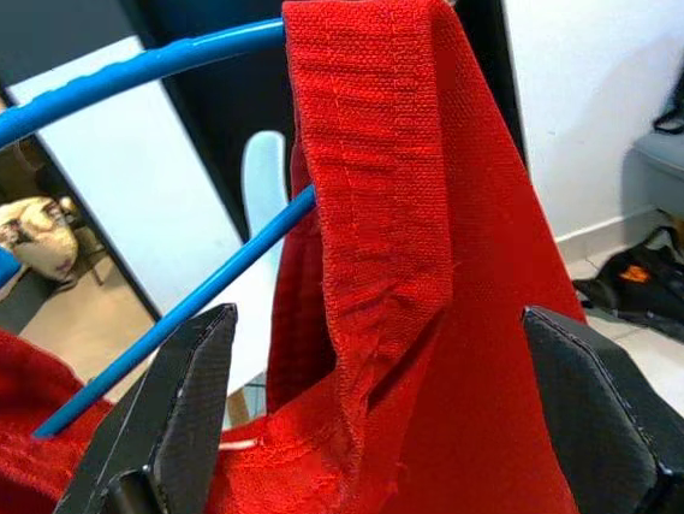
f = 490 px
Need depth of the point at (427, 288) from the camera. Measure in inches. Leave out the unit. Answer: 4.8
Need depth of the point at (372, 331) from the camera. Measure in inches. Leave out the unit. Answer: 4.6
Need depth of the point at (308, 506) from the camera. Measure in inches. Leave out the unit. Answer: 4.4
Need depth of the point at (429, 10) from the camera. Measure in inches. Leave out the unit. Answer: 4.4
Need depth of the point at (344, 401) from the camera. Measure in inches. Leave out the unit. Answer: 4.4
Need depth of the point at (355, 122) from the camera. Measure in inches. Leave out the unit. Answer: 4.4
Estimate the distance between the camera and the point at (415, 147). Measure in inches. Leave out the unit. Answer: 4.5
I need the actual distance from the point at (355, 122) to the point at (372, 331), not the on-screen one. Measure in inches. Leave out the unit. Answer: 1.9
